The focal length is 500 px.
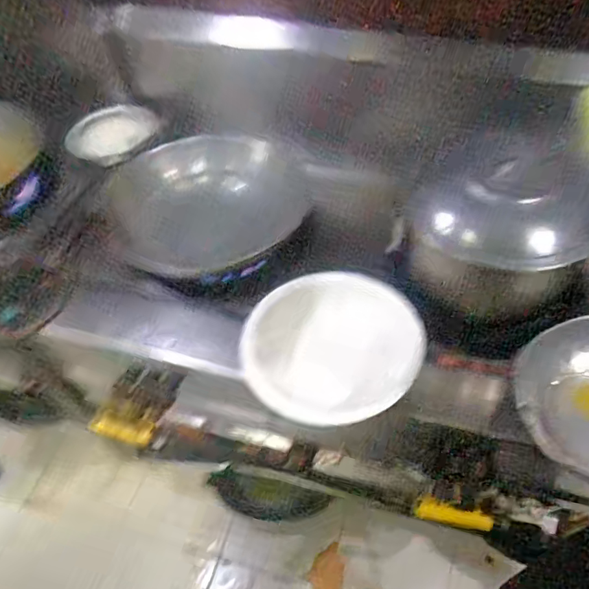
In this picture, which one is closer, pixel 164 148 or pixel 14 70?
pixel 164 148

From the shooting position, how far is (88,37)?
106.0 cm

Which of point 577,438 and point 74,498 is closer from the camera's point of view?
point 577,438

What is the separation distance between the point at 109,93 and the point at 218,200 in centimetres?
35.2

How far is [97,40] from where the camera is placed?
3.481ft

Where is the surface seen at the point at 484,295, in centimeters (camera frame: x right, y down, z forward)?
(27.9, 0.4, 71.4)

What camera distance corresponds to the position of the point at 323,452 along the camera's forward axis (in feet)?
2.996

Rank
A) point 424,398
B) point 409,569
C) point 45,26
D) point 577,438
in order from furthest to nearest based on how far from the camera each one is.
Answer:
1. point 409,569
2. point 45,26
3. point 424,398
4. point 577,438

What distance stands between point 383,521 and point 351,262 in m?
0.791

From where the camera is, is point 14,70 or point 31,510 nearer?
point 14,70

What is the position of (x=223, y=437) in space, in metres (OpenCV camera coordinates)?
(-0.139, 0.290, 0.992)

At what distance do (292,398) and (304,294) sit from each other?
17.0 cm

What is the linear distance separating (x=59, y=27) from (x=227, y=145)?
0.419 meters

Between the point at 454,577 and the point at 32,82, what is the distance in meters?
1.498

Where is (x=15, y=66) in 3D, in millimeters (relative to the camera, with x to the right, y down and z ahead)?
(-575, -466, 1153)

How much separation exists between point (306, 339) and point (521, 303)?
31.4 cm

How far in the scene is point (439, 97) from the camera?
1041 millimetres

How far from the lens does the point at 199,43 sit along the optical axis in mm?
1009

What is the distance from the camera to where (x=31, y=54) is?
3.681 ft

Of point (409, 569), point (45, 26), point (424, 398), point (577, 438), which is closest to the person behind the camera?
point (577, 438)

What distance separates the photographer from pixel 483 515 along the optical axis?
0.641 metres

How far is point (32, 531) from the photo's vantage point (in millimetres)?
1514

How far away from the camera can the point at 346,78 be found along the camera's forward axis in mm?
1002
